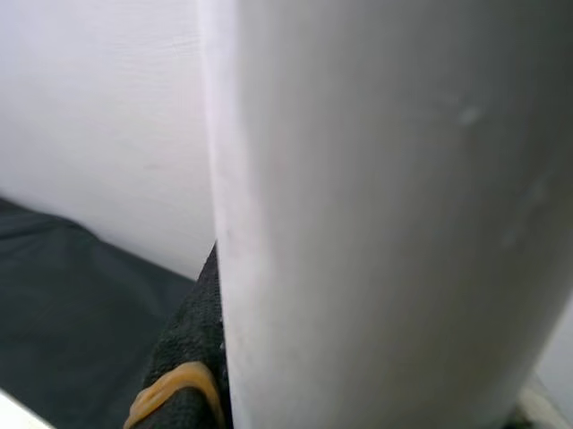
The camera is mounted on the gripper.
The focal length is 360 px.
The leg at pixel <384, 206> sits 5.1 centimeters from the camera.
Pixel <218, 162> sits 5.6 centimeters from the camera.
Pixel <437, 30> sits 4.4 centimeters from the camera.
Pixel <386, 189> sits 5.0 centimeters from the camera.
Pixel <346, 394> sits 6.1 centimeters from the camera.
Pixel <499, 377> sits 6.2 centimeters from the camera.
